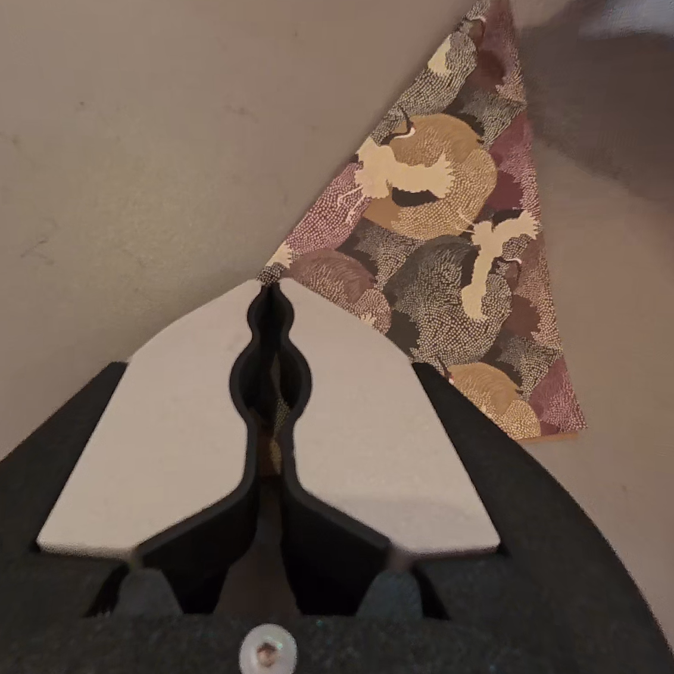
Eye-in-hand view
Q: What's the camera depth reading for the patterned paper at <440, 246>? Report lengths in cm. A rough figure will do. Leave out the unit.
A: 16
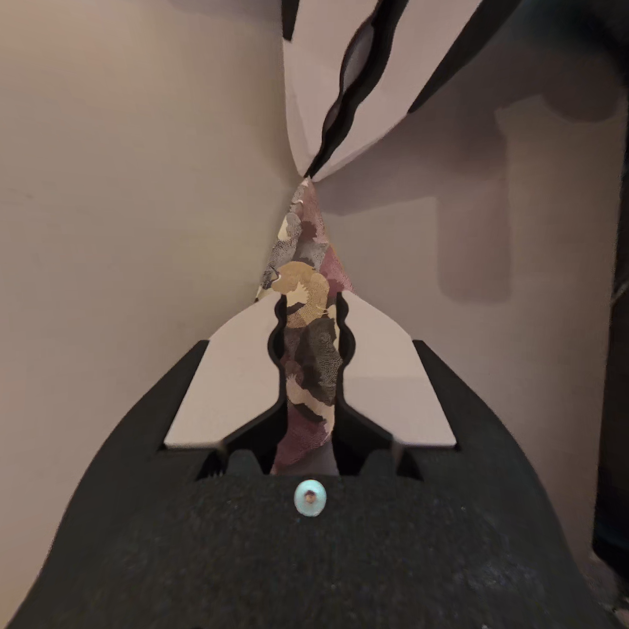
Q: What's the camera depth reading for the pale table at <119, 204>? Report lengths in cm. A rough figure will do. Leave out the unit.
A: 16
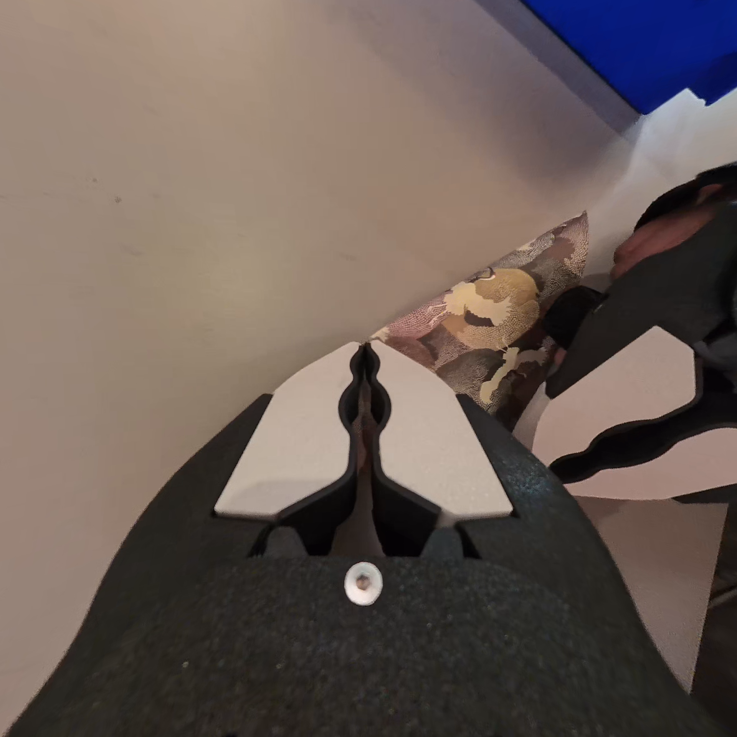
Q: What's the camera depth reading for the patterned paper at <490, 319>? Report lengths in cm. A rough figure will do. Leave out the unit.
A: 15
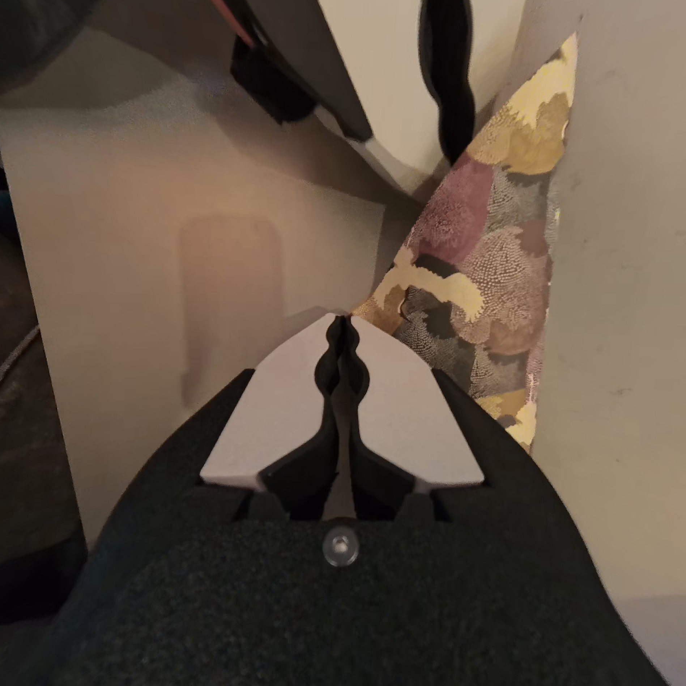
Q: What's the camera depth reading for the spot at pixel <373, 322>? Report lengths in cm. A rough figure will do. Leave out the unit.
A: 14
